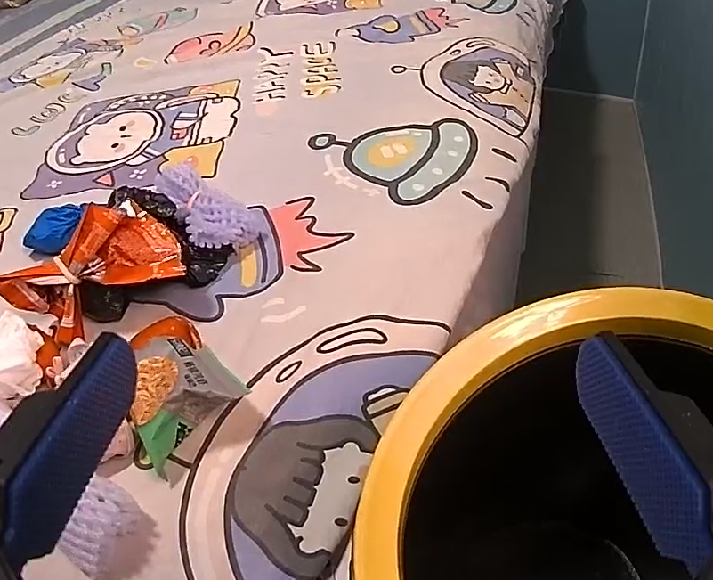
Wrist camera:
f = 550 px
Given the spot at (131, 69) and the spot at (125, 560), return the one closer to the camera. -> The spot at (125, 560)
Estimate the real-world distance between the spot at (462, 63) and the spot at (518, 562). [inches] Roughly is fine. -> 25 inches
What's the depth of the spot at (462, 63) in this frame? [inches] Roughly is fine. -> 27 inches
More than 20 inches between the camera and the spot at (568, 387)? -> No
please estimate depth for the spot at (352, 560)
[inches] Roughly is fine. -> 8 inches
